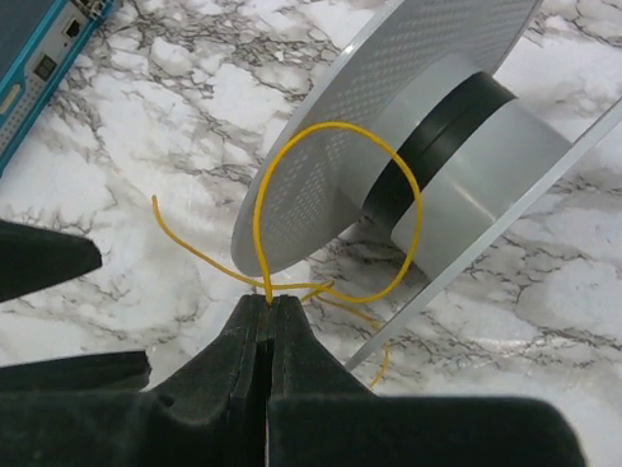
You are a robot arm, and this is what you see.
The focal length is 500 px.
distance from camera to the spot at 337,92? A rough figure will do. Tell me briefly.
Approximately 6 inches.
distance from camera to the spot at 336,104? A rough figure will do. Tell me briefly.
Approximately 6 inches.
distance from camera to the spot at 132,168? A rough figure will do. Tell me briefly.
Approximately 14 inches.
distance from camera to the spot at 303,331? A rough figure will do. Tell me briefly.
Approximately 4 inches.
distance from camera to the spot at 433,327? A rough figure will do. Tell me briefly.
Approximately 12 inches.
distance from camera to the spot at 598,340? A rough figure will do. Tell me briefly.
Approximately 12 inches.
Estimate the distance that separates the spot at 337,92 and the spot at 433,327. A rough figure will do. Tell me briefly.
approx 8 inches
